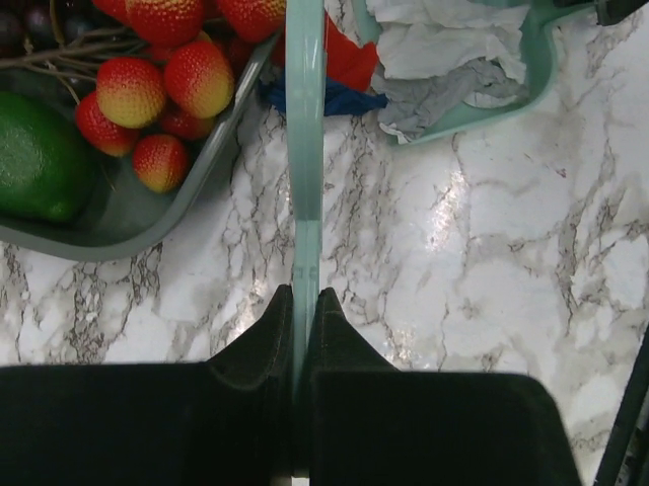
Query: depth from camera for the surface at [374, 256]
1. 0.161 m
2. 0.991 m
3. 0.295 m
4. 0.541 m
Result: 3. 0.295 m
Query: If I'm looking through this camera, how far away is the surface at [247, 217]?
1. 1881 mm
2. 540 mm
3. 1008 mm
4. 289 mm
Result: 4. 289 mm
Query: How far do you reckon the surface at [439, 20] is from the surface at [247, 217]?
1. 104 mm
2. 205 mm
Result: 2. 205 mm
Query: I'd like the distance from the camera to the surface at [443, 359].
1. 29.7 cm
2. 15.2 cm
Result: 1. 29.7 cm
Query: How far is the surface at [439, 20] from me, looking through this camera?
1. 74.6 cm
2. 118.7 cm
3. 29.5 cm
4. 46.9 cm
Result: 3. 29.5 cm
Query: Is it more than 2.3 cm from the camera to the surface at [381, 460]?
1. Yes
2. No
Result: 1. Yes
